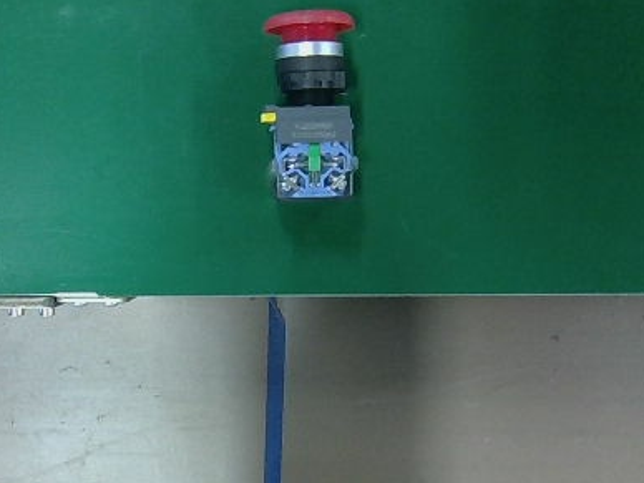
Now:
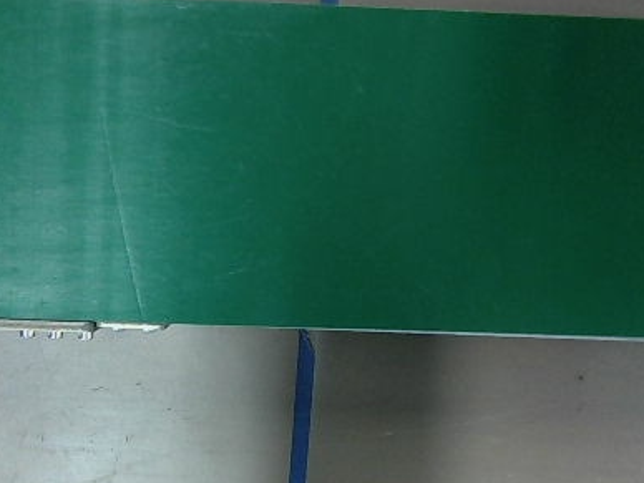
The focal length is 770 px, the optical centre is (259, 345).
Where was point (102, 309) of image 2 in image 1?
[63, 282]
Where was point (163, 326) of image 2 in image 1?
[127, 298]
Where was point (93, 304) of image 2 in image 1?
[54, 277]
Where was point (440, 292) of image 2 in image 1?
[406, 253]
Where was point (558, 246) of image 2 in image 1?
[524, 201]
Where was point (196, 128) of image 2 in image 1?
[150, 94]
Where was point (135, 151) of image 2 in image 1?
[89, 120]
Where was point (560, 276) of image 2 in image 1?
[527, 232]
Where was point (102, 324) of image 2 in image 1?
[63, 299]
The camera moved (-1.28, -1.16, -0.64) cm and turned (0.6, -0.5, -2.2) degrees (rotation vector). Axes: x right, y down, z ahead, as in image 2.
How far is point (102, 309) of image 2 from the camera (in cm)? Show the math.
Same point in image 1: (63, 282)
Lens distortion: small
Without the rotation = (63, 282) rotated by (-0.6, 0.5, 2.2) degrees = (73, 283)
Shift in x = 73 - 102 = -29 px
Pixels from centre = 73 - 259 = -186 px
Depth = (focal length · move right - pixels from centre · move ahead) / shift = (770 · (-1.28) - (-186) · (-0.64)) / (-29) = (-985.6 - 119.04) / (-29) = -1104.64 / (-29) = 38.1 cm
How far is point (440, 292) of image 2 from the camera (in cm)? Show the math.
Same point in image 1: (406, 253)
Lens distortion: small
Without the rotation = (406, 253) rotated by (-0.6, 0.5, 2.2) degrees = (416, 267)
Shift in y = 267 - 292 = -25 px
Pixels from centre = 267 - 345 = -78 px
Depth = (focal length · move down - pixels from centre · move ahead) / shift = (770 · (-1.16) - (-78) · (-0.64)) / (-25) = (-893.2 - 49.92) / (-25) = -943.12 / (-25) = 37.7 cm
